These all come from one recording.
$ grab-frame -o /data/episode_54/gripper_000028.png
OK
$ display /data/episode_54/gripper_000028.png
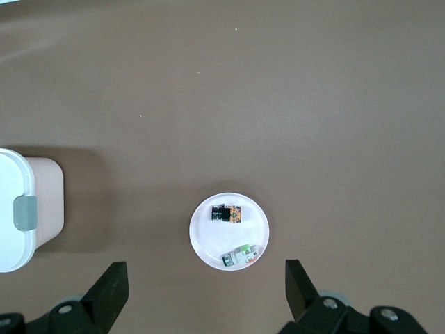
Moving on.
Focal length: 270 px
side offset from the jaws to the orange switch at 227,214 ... Right by 2.3 centimeters
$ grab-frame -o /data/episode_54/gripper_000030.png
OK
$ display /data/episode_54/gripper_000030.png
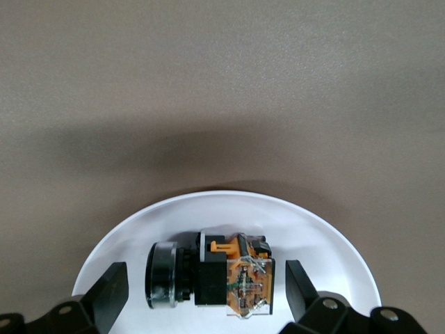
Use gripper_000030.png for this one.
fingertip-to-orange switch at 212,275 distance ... 3.0 centimeters
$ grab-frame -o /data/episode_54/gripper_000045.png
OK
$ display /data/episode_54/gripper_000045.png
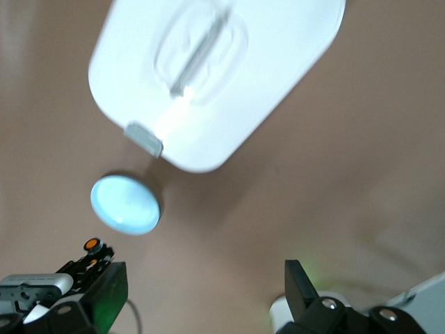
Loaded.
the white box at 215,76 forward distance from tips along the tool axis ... 21.1 centimeters
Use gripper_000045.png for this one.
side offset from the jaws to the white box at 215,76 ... Right by 0.2 centimeters
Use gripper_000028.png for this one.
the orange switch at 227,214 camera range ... 60.3 centimeters
